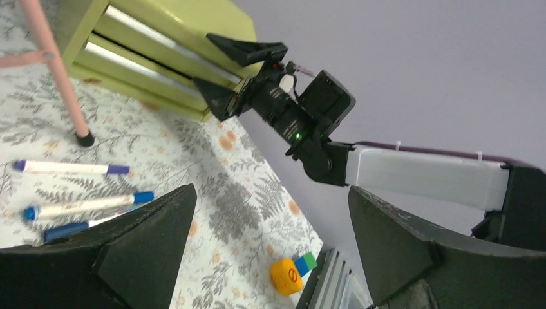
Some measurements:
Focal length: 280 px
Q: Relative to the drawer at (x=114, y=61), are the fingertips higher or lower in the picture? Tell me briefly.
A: The fingertips are lower in the picture.
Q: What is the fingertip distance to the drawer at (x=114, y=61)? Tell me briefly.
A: roughly 38.5 centimeters
